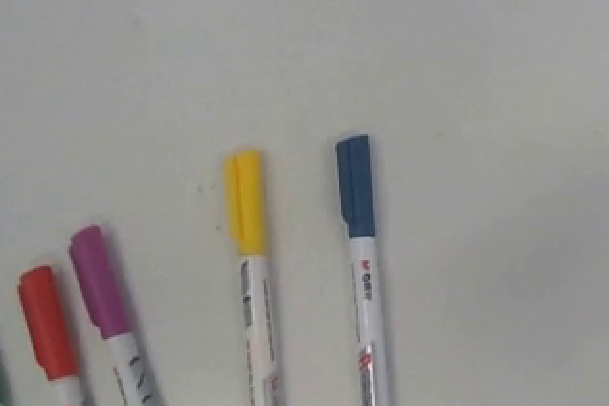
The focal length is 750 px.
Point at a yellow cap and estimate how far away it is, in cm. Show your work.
Pixel: (244, 202)
Endpoints: (242, 152), (248, 255)
Apparent size = √((248 - 242)² + (255 - 152)²) = 103 px
True size ≈ 4.0 cm
Depth = focal length × true size / apparent size = 750 × 4.0 / 103 = 29.1 cm
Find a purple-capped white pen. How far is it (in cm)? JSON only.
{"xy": [129, 366], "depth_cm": 27.4}
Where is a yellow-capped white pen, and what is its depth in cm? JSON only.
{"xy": [255, 316], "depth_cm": 28.1}
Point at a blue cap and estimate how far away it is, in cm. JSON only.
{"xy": [357, 184], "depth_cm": 29.0}
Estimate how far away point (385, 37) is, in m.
0.305
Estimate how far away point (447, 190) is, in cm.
30.2
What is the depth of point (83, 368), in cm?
27.9
